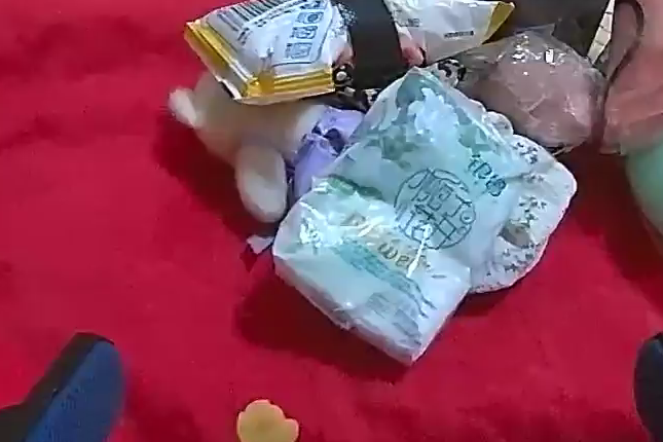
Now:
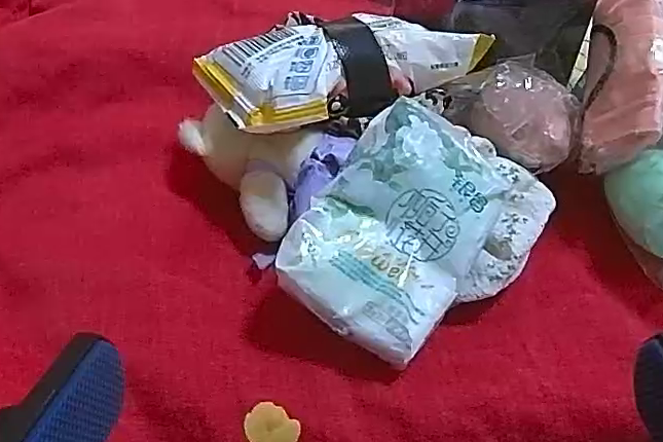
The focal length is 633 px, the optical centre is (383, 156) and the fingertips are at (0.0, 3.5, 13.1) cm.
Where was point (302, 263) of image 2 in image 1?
[302, 251]
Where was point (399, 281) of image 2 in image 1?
[408, 270]
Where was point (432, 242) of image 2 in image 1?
[445, 229]
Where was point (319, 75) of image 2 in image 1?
[323, 42]
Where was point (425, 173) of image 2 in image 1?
[438, 152]
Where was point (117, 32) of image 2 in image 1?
out of view
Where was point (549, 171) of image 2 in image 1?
[568, 151]
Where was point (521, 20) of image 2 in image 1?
out of view
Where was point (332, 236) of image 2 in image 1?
[336, 222]
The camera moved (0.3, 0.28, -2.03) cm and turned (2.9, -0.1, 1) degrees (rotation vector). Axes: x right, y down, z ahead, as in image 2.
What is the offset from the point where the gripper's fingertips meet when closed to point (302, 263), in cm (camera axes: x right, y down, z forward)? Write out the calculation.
Same point in image 1: (302, 251)
Lens distortion: small
With the camera's turn undone = (302, 251) rotated by (-2.9, 0.1, -1) degrees = (304, 285)
Parallax in y = 285 - 263 = 22 px
Pixels from centre = 285 - 156 = 129 px
Depth = (focal length * move down - pixels from centre * move ahead) / parallax = (633 * 0.28 - 129 * (-2.03)) / 22 = (177.24 - (-261.87)) / 22 = 439.11 / 22 = 20.0 cm
Right of the camera = (x - centre x) * depth / focal length = (302 - 383) * 20.0 / 633 = -2.6 cm
Down from the camera = (y - centre y) * depth / focal length = (263 - 156) * 20.0 / 633 = 3.4 cm
From the fingertips = (right, down, depth) - fingertips = (-2.6, 3.4, 20.0) - (0.0, 3.5, 13.1) = (-2.6, -0.1, 6.9) cm
Between the fingers? no
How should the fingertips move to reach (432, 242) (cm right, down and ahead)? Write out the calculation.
Same point in image 1: (445, 229)
Lens distortion: small
With the camera's turn undone = (445, 229) rotated by (-2.9, 0.1, -1) degrees = (448, 261)
Parallax in y = 261 - 242 = 19 px
Pixels from centre = 261 - 156 = 105 px
Depth = (focal length * move down - pixels from centre * move ahead) / parallax = (633 * 0.28 - 105 * (-2.03)) / 19 = (177.24 - (-213.15)) / 19 = 390.39 / 19 = 20.5 cm
Right of the camera = (x - centre x) * depth / focal length = (432 - 383) * 20.5 / 633 = 1.6 cm
Down from the camera = (y - centre y) * depth / focal length = (242 - 156) * 20.5 / 633 = 2.8 cm
From the fingertips = (right, down, depth) - fingertips = (1.6, 2.8, 20.5) - (0.0, 3.5, 13.1) = (1.6, -0.7, 7.4) cm
Between the fingers? no
